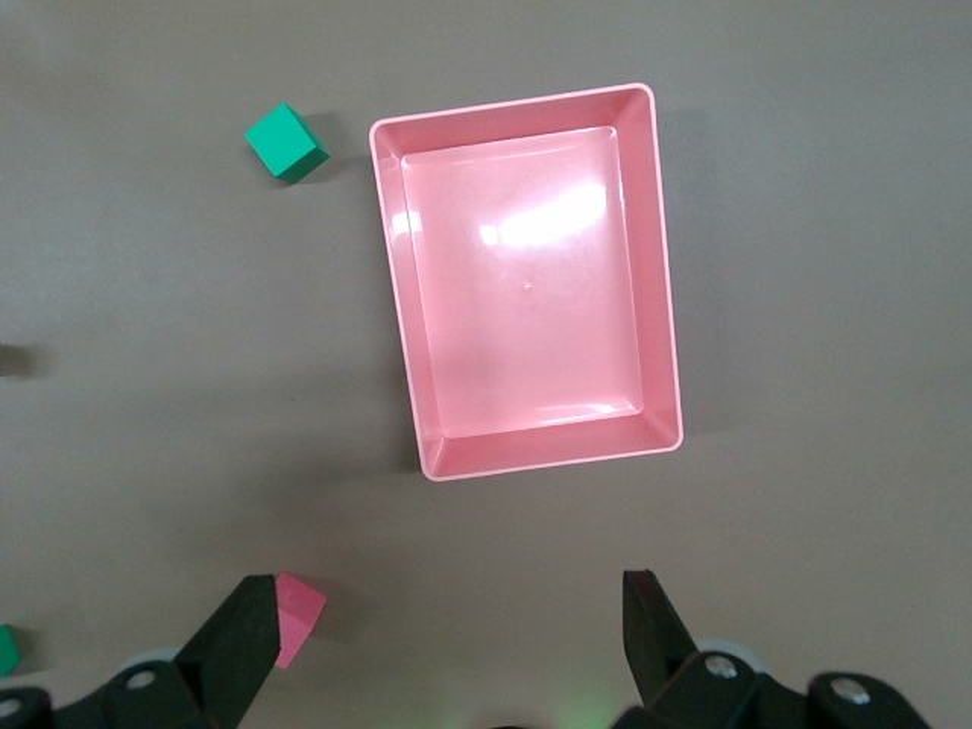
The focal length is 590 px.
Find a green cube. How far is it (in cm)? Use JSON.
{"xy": [281, 137], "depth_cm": 53.8}
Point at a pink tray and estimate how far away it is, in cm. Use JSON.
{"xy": [521, 205], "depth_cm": 59.2}
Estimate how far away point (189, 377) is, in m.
0.628
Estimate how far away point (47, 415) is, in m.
0.636
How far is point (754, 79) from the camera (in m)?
0.571
